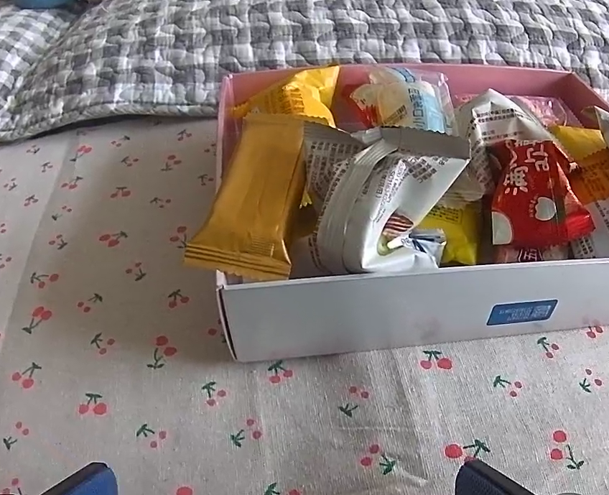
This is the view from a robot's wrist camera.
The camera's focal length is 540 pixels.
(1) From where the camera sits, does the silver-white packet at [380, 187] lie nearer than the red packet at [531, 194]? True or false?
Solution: true
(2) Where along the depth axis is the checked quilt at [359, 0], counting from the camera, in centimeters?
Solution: roughly 40.6 centimeters
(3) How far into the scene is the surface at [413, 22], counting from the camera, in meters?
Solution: roughly 0.391 meters
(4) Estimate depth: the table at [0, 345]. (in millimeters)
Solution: roughly 245 millimeters
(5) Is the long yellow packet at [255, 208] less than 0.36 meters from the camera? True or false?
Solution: true
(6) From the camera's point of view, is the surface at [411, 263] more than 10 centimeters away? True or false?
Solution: true
